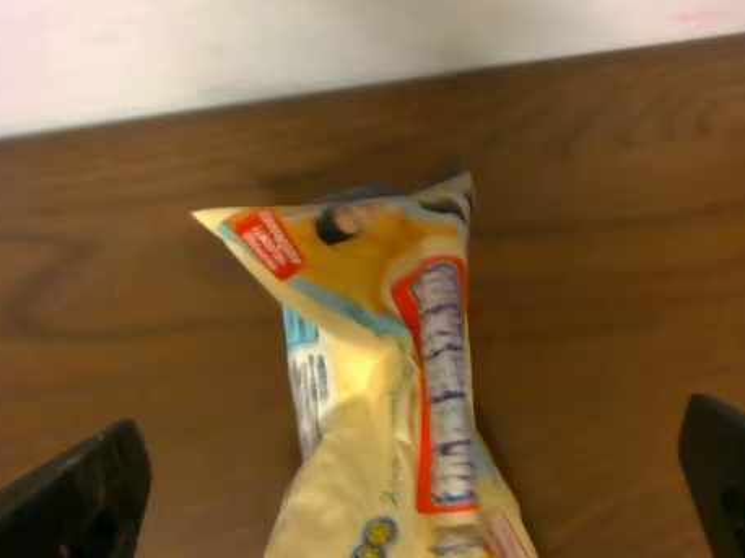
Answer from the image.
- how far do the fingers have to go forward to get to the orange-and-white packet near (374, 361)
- 3.7 inches
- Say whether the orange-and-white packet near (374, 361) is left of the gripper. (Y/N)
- Y
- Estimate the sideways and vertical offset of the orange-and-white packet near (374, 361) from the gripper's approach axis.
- 0.4 inches to the left, 1.8 inches down
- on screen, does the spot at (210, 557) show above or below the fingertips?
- below
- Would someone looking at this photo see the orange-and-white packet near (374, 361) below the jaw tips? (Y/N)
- N
